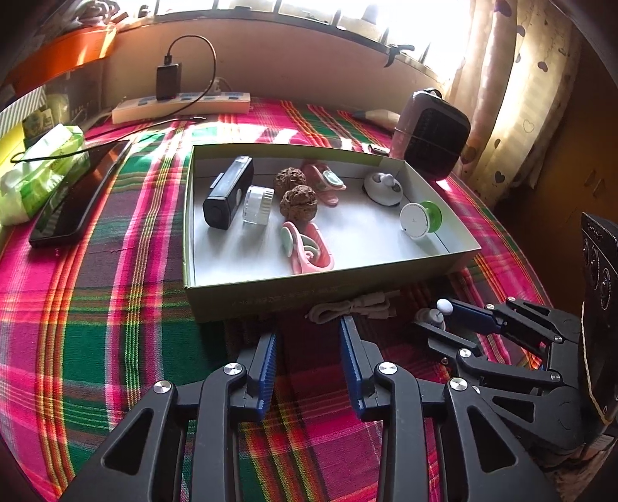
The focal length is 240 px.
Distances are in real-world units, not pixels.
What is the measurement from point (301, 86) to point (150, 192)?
18.41 inches

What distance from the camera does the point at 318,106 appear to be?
0.46 metres

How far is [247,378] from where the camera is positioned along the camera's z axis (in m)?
0.08

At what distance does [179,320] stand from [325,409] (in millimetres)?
93

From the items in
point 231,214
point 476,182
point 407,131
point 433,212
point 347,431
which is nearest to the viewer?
point 347,431

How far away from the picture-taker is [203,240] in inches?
5.97

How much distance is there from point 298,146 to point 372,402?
0.701 ft

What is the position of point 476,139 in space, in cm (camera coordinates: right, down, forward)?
(38.6, -28.3, 39.3)

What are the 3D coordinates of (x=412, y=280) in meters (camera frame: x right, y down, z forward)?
(0.078, 0.013, 0.166)

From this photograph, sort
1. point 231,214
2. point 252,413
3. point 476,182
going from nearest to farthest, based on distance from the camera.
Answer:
point 252,413 → point 231,214 → point 476,182

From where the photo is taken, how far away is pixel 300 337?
0.430ft

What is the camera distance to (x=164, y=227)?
15.2cm

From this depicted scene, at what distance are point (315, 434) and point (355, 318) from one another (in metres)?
0.08

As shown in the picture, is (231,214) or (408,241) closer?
(231,214)

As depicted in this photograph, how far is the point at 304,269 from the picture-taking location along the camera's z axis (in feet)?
0.45

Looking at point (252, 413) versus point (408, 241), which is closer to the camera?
point (252, 413)

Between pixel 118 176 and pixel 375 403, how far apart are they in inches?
10.89

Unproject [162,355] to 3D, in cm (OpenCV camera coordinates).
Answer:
(-7.7, 5.0, 10.2)

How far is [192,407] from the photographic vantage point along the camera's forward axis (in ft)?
0.20

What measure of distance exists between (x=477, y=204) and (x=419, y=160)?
0.17 m

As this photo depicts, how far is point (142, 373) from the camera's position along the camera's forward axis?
9.2cm

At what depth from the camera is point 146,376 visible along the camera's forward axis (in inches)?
3.62

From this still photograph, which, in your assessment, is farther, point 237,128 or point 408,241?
point 237,128
